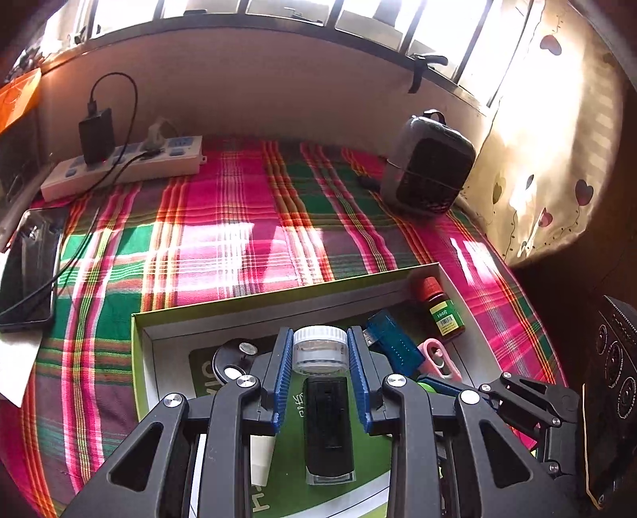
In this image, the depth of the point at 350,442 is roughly 11.2 cm.
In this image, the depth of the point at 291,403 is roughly 13.8 cm.
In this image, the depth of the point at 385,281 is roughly 18.9 cm.
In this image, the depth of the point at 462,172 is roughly 27.0 cm.
